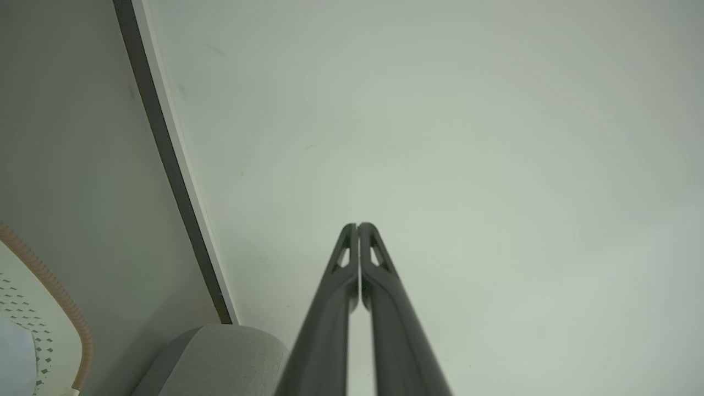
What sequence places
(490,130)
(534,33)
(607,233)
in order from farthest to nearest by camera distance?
(607,233) → (490,130) → (534,33)

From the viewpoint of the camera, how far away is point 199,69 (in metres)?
0.536

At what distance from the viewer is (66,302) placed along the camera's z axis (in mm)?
304

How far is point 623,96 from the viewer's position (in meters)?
0.499

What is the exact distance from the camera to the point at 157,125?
57.9 cm

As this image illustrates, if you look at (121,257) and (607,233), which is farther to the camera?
(607,233)

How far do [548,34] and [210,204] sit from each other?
822mm

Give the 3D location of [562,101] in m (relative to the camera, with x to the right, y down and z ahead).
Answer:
(0.422, -0.177, 0.517)

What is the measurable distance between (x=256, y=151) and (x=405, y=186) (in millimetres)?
355

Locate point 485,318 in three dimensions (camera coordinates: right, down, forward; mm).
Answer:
(435, 407, 847)

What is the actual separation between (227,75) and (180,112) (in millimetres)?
145

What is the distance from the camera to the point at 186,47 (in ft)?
1.697

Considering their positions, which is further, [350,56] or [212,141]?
[212,141]

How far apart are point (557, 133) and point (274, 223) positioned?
690 millimetres

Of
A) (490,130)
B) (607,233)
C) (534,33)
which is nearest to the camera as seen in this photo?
(534,33)

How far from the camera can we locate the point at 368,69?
0.517 m

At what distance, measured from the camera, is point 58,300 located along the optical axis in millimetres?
298

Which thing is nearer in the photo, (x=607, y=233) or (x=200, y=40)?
(x=200, y=40)

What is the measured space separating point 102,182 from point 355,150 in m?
0.486

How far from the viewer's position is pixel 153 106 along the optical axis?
56.1cm

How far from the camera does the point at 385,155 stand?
23.73 inches

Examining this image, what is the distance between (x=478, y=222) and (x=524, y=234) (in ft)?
0.415

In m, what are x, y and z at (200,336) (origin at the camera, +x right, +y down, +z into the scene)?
(-0.334, 0.328, 0.596)
